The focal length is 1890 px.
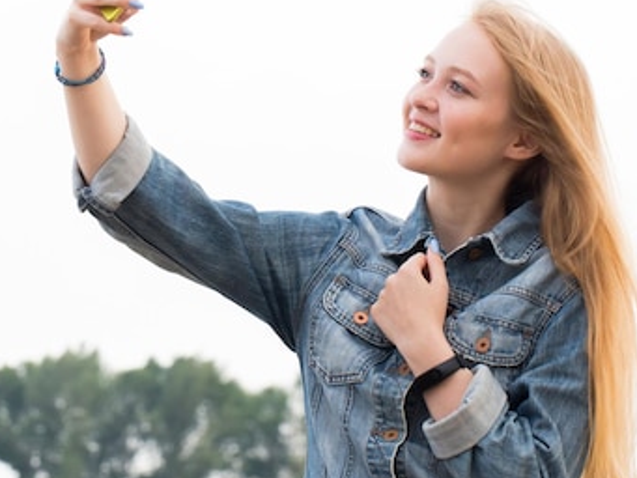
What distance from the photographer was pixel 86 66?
3268mm

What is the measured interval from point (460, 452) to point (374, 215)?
0.61 m

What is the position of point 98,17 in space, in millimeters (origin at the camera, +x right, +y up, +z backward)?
(-372, 374, -3180)

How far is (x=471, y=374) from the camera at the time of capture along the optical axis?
3.30 metres

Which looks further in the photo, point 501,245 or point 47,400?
point 47,400

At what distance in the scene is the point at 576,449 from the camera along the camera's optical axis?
133 inches

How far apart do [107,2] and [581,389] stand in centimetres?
108

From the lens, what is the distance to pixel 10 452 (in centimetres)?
5780

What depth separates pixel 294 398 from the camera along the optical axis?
55797mm

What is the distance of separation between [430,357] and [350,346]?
184mm

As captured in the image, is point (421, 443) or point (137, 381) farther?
point (137, 381)

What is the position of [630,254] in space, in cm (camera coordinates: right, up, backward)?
(58, -3, -352)

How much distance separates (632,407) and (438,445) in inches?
17.4

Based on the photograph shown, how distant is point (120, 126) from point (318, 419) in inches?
25.4

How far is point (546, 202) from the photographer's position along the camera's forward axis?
355 cm

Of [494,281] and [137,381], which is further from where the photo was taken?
[137,381]

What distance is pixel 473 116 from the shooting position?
3.45 metres

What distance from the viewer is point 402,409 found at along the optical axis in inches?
131

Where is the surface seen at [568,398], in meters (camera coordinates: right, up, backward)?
(0.44, -0.28, -3.37)

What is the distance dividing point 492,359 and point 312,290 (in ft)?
1.21

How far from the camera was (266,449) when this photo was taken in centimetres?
5633
